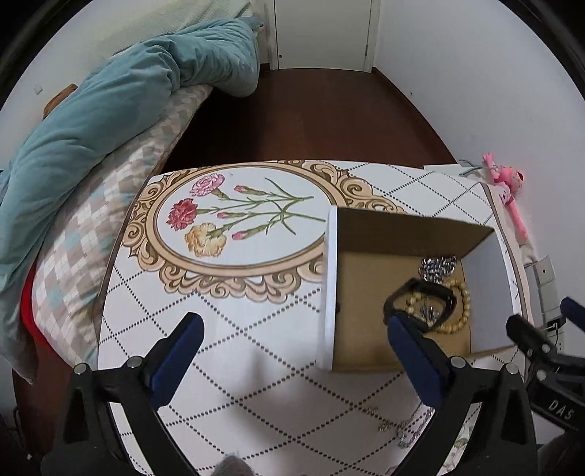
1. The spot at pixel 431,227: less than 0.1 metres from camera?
no
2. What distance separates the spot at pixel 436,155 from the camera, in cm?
Its depth is about 97 centimetres.
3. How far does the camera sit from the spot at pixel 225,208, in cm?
The camera is 26 centimetres from the spot at pixel 225,208.
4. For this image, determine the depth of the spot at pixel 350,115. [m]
1.11 metres from the camera.
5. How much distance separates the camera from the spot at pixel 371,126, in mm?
Roughly 1065 millimetres.
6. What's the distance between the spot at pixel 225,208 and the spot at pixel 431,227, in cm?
It comes to 22 centimetres.
